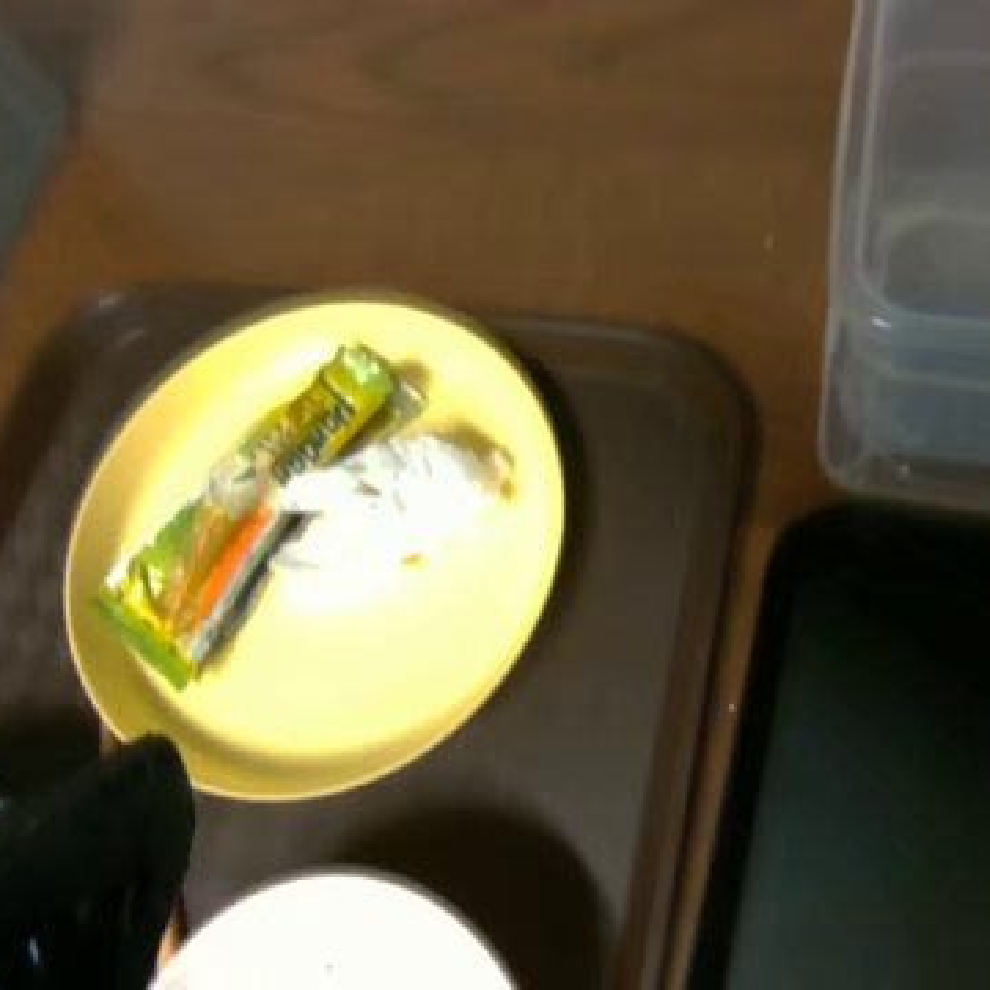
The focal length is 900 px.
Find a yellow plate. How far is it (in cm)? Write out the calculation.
Pixel: (342, 686)
Edge pixels: (126, 738), (507, 357)
Size in pixels = √((507 - 126)² + (738 - 357)²) = 539 px
Physical size ≈ 18.6 cm
Depth = focal length × physical size / size in pixels = 900 × 18.6 / 539 = 31.1 cm
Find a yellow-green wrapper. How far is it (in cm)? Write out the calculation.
Pixel: (177, 595)
Edge pixels: (134, 645), (392, 374)
Size in pixels = √((392 - 134)² + (645 - 374)²) = 374 px
Physical size ≈ 13.3 cm
Depth = focal length × physical size / size in pixels = 900 × 13.3 / 374 = 32.0 cm
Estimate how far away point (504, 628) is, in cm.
30.1
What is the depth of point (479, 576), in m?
0.314
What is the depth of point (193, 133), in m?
0.428
